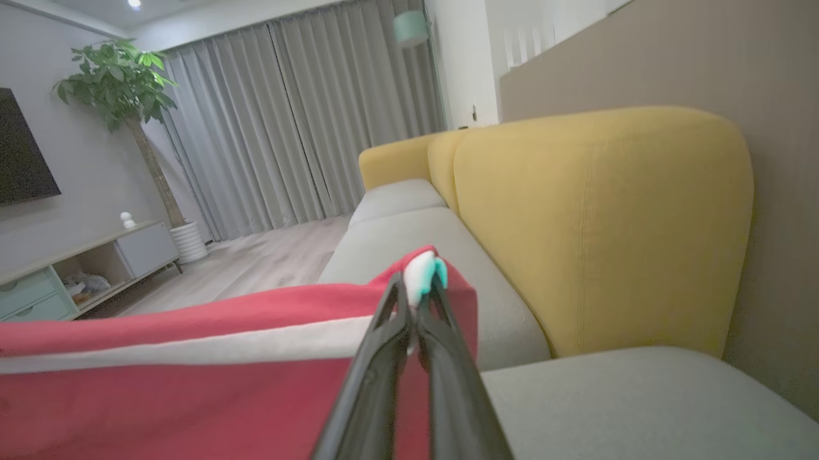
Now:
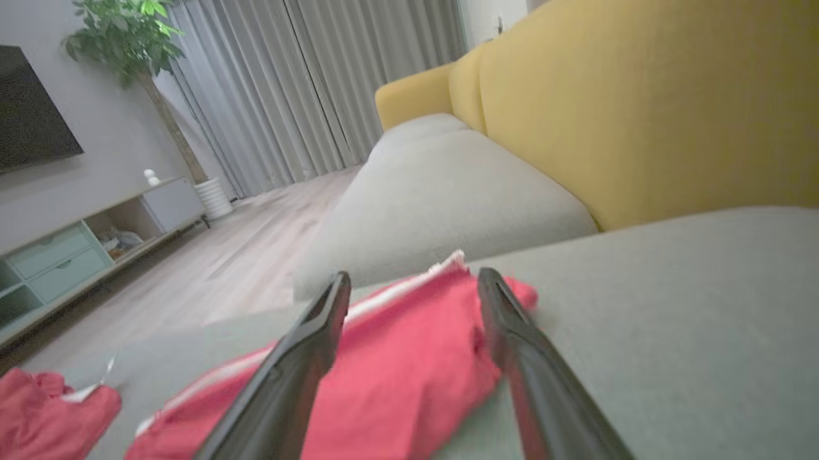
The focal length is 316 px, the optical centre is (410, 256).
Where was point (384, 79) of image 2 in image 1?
[367, 138]
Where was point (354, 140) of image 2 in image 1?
[336, 193]
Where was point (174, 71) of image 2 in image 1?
[164, 119]
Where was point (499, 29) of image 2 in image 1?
[473, 116]
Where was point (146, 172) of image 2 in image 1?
[122, 215]
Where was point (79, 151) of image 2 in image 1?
[56, 192]
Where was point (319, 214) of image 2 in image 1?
[297, 268]
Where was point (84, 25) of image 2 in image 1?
[80, 71]
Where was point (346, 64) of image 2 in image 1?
[333, 124]
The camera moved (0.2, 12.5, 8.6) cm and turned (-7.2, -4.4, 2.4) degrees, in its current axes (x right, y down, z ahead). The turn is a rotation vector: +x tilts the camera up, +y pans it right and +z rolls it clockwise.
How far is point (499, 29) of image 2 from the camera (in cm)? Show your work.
In image 1: (473, 116)
Lens distortion: small
Without the rotation = (473, 116) rotated by (7.2, 4.4, -2.4) degrees = (497, 59)
Disparity in y = 59 - 29 = 30 px
Pixels from centre = 59 - 256 = -197 px
Depth = (focal length * move down - pixels from centre * move ahead) / disparity = (316 * 12.5 - (-197) * 8.6) / 30 = (3950 - (-1694.2)) / 30 = 5644.2 / 30 = 188.1 cm
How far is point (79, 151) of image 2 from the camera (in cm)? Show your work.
In image 1: (56, 192)
Lens distortion: too large to triangulate
Depth ~ 206.2 cm
